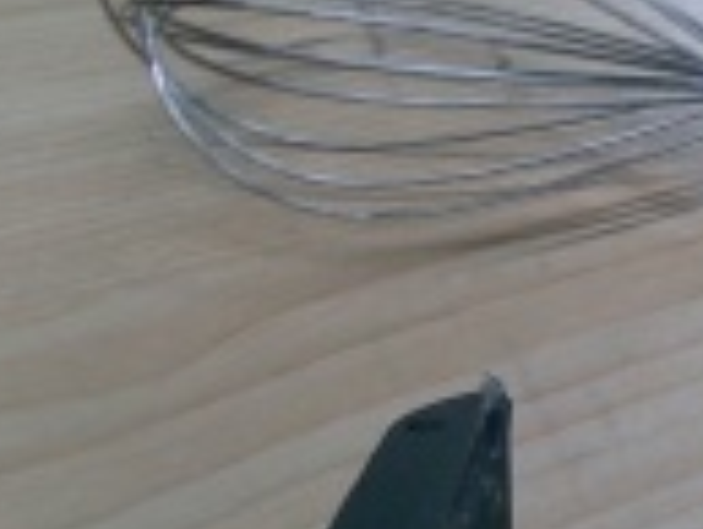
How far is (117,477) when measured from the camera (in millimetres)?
177

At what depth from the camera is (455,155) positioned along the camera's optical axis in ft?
0.704

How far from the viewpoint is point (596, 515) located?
163mm

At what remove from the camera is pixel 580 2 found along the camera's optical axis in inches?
9.52

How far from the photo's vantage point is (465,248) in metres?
0.200

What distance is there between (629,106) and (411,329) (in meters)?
0.065

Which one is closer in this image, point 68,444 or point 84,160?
point 68,444

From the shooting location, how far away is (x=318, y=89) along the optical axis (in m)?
0.229

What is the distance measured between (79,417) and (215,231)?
40 mm

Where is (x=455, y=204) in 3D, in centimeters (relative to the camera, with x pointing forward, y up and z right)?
(20.7, 1.0, 1.8)

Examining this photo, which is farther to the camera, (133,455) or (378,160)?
(378,160)

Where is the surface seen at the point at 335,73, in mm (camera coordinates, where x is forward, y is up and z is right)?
(232, 35, -2)

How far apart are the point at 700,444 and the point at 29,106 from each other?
5.24 inches

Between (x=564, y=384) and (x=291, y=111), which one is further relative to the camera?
(x=291, y=111)

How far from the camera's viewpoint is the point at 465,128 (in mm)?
220

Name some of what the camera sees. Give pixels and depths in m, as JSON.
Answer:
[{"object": "whisk", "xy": [623, 100], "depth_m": 0.221}]

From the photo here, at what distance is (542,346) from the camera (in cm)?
18.5
